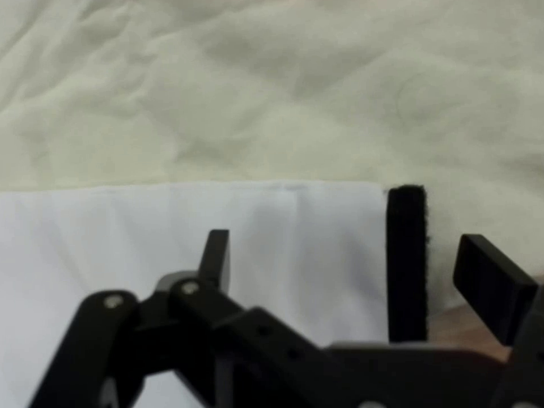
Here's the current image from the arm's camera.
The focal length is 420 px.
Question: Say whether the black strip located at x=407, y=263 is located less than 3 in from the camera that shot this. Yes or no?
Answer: No.

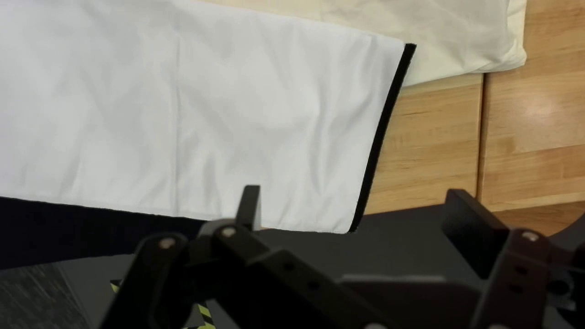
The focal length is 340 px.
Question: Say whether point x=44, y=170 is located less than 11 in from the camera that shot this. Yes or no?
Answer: No.

